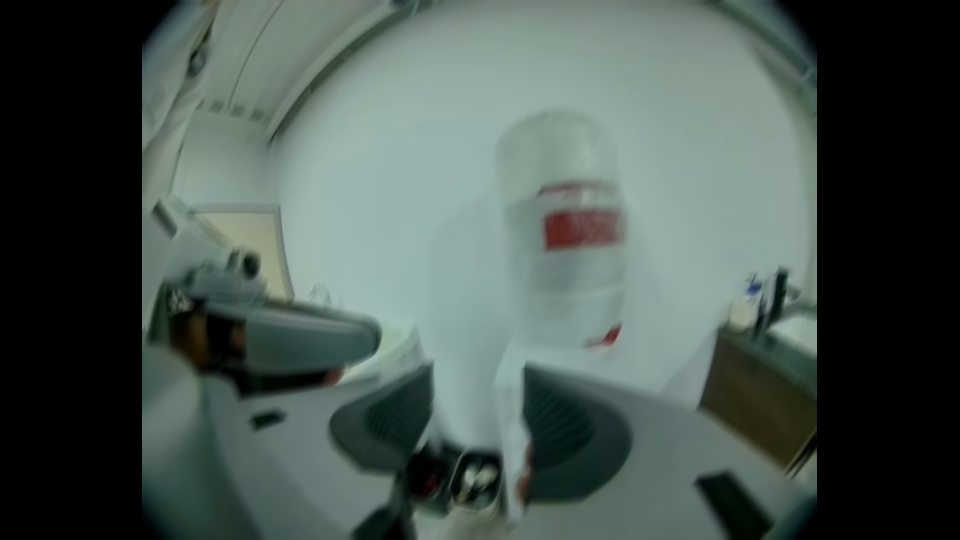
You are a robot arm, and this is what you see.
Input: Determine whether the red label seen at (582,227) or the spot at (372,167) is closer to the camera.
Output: the red label seen at (582,227)
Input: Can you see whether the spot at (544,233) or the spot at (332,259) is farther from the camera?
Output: the spot at (332,259)
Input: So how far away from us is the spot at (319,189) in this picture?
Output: 0.825 meters
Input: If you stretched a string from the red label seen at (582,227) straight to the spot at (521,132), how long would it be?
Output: 0.206 meters
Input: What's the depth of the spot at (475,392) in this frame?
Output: 0.655 meters
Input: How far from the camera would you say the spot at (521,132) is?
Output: 0.286 meters
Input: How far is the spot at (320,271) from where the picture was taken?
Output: 0.892 meters
